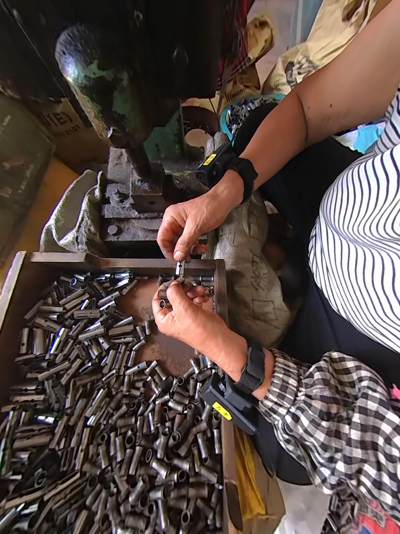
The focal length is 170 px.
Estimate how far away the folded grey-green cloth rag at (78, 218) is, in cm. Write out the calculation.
Edge pixels: (88, 169), (88, 253)
Real size ≈ 16.9 cm
Apparent size = 253 - 169 = 84 px
Depth = focal length × real size / apparent size = 170 × 16.9 / 84 = 34.2 cm
